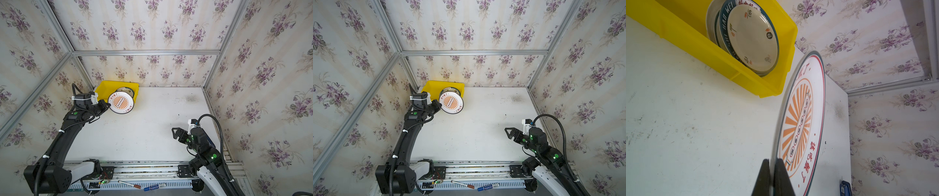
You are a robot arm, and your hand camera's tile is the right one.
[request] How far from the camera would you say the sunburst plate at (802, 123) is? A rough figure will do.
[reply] About 17 centimetres
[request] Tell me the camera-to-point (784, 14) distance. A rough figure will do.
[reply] About 37 centimetres
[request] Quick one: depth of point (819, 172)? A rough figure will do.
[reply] About 53 centimetres
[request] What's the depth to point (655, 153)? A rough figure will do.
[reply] About 21 centimetres
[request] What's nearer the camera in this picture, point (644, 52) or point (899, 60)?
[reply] Point (644, 52)
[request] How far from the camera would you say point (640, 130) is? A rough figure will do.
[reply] About 20 centimetres
